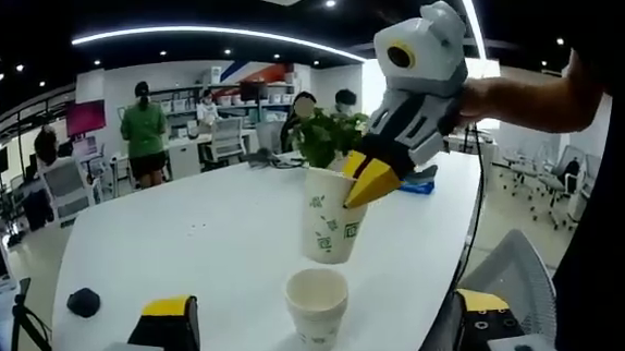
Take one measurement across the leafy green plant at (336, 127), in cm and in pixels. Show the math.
Actual size ≈ 28.2 cm
Endpoints: (301, 151), (358, 113)
Size in the image = √((358 - 301)² + (151 - 113)²) = 69 px
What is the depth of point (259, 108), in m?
4.028
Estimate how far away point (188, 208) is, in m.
0.697
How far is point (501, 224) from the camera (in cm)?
207.0
